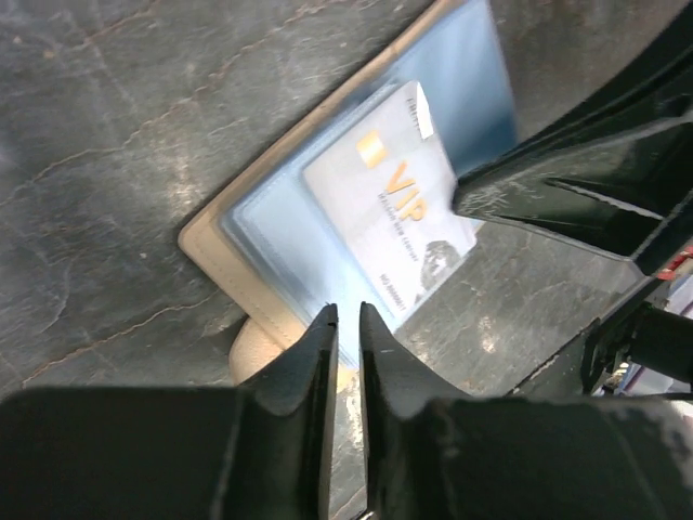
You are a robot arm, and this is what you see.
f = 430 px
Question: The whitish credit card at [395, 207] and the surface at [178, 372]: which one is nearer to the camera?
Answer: The surface at [178, 372]

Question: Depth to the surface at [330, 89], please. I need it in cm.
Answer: Approx. 14.9 centimetres

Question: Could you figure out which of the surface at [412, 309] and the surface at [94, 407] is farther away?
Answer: The surface at [412, 309]

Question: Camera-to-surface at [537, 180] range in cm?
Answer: Approx. 16.7 centimetres

